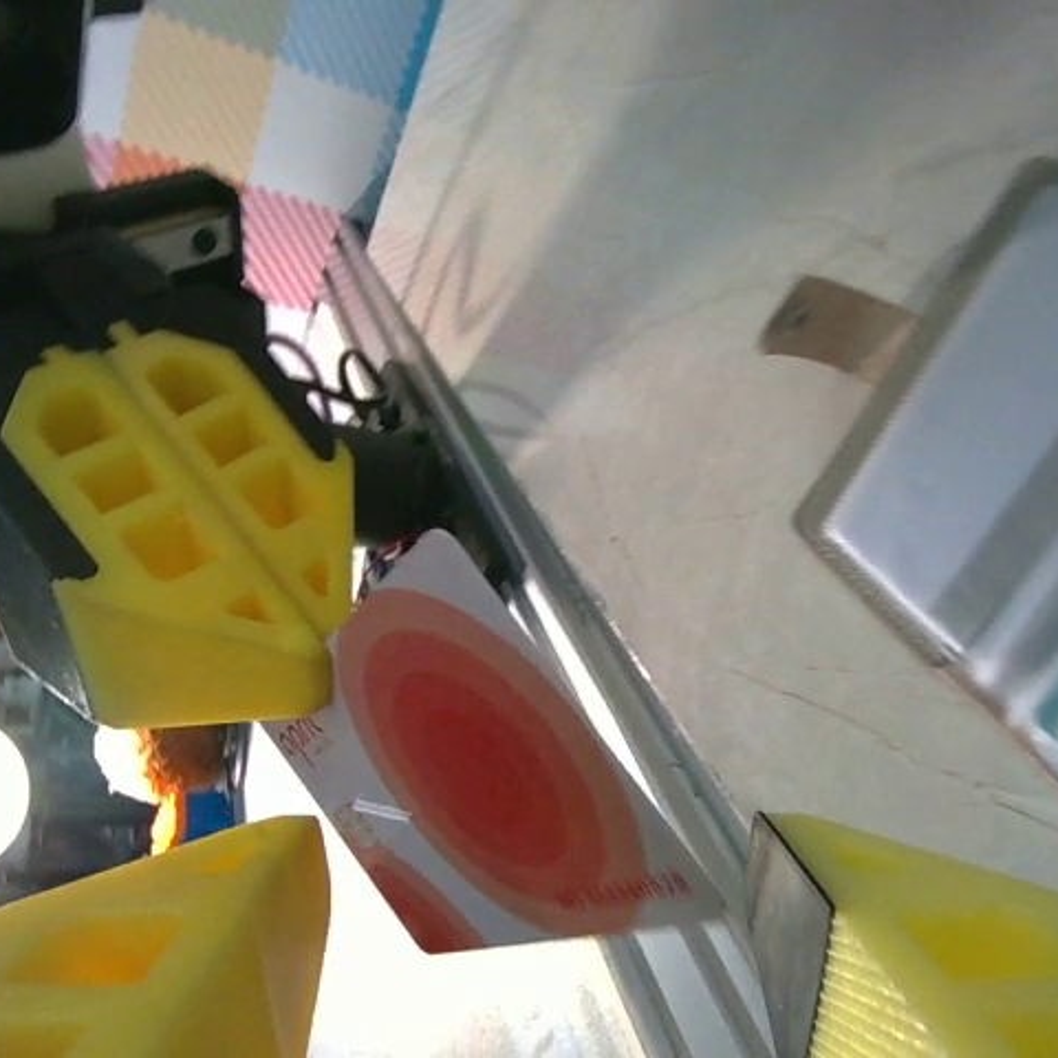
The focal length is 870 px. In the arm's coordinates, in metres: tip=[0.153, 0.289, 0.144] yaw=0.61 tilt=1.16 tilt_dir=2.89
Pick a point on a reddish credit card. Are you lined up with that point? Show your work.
Reddish credit card: pixel (470, 783)
Spot straight below the gripper: (643, 853)
Gap right in the picture ~ -0.025 m
Gap up in the picture ~ 0.009 m
Picture right, in the arm's axes = (cos(yaw), sin(yaw)) = (cos(0.61), sin(0.61)) = (0.820, 0.573)
Picture up, in the arm's axes = (-sin(yaw), cos(yaw)) = (-0.573, 0.820)
Move = gap right * picture right + gap up * picture up = -0.025 * (0.820, 0.573) + 0.009 * (-0.573, 0.820) = (-0.026, -0.007) m
Target = tip + move = (0.153, 0.289) + (-0.026, -0.007) = (0.127, 0.282) m
Length of the move = sqrt((-0.026)**2 + (-0.007)**2) = 0.027 m
Lined up (within 0.02 m)? 0.027 >= 0.02, so no
